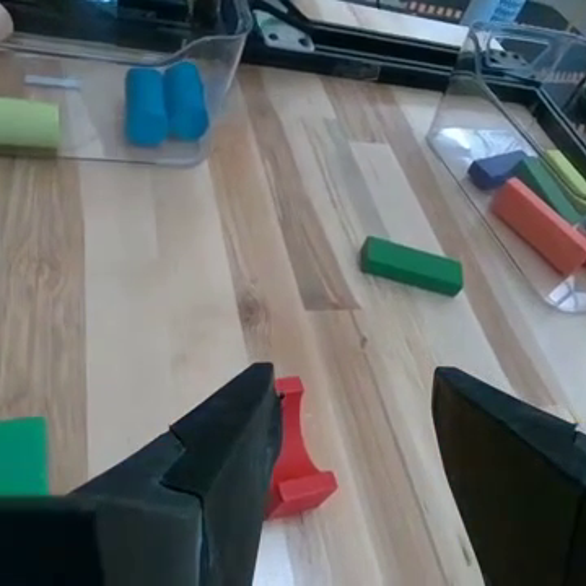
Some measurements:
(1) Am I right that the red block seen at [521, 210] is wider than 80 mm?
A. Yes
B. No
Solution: B. No
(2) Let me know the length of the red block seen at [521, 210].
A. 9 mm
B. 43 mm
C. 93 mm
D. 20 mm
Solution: C. 93 mm
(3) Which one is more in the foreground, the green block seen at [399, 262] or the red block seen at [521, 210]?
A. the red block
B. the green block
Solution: B. the green block
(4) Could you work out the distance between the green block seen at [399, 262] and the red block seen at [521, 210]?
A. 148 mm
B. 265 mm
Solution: A. 148 mm
